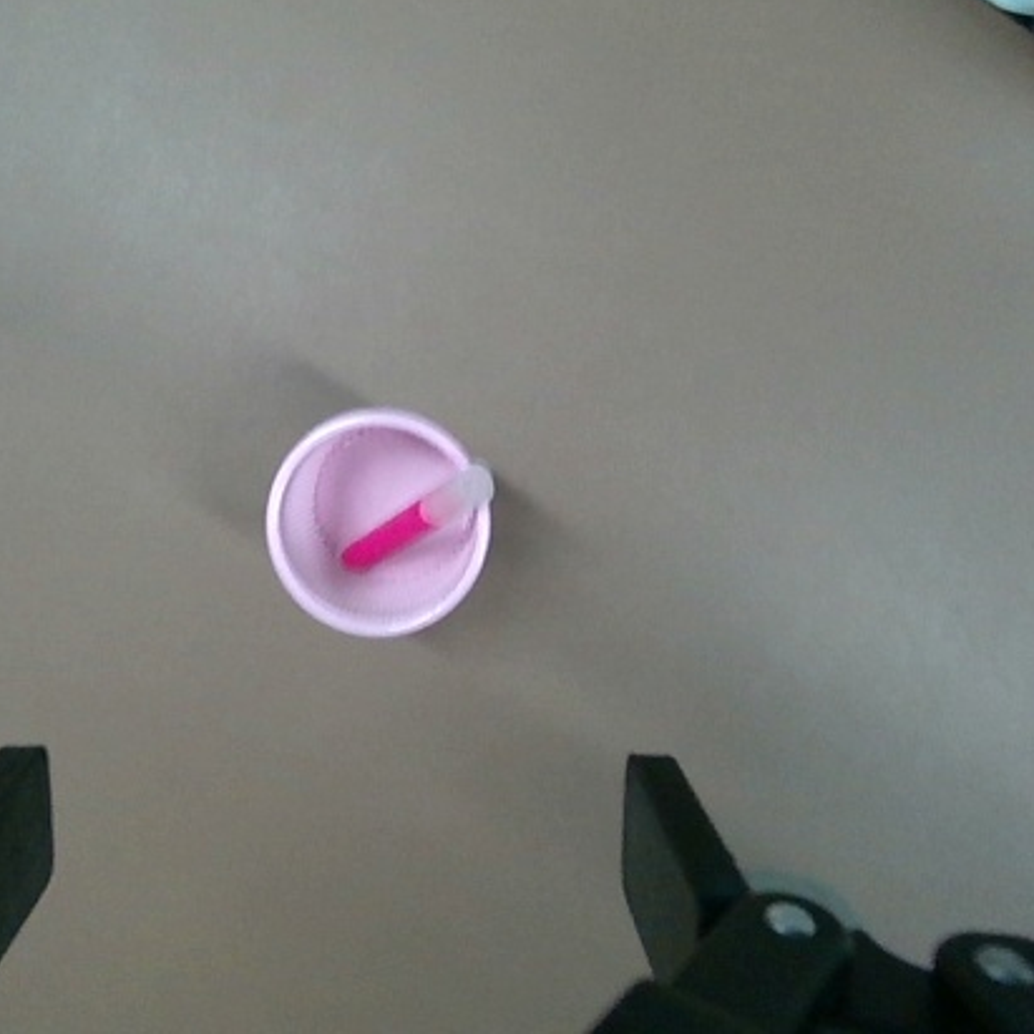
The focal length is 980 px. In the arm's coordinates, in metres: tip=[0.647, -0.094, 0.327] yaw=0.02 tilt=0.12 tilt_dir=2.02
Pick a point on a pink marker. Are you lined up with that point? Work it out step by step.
Pink marker: pixel (461, 494)
Spot straight below the gripper: (408, 600)
Gap right in the picture: about 0.024 m
Gap up in the picture: about 0.046 m
Picture right, in the arm's axes = (cos(yaw), sin(yaw)) = (cos(0.02), sin(0.02)) = (1.000, 0.020)
Picture up, in the arm's axes = (-sin(yaw), cos(yaw)) = (-0.020, 1.000)
Move = gap right * picture right + gap up * picture up = 0.024 * (1.000, 0.020) + 0.046 * (-0.020, 1.000) = (0.023, 0.046) m
Target = tip + move = (0.647, -0.094) + (0.023, 0.046) = (0.670, -0.048) m
Distance to move = sqrt(0.023^2 + 0.046^2) = 0.051 m
Lined up (within 0.02 m)? 0.051 >= 0.02, so no
